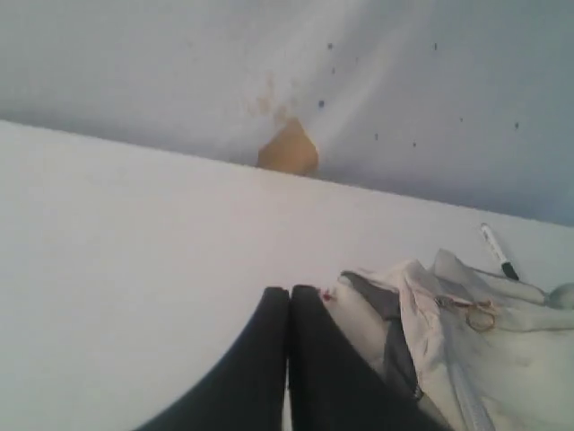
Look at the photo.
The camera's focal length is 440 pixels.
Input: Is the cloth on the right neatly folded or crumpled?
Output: The cloth is crumpled in a loose heap.
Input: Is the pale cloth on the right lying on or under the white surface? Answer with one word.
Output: On
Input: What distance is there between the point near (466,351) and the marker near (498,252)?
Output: Looks like 0.351 m.
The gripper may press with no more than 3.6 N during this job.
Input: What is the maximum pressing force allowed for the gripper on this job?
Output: 3.6 N
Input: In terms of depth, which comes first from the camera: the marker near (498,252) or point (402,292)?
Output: That would be point (402,292).
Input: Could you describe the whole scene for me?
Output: A plain white surface stretches up to a pale bluish-grey wall marked with dark spots and a tan patch. A bunched-up pale cloth lies on the right, with a slim pen-like item near it. Dark gripper parts poke in from the bottom edge.
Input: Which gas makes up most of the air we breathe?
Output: Nitrogen
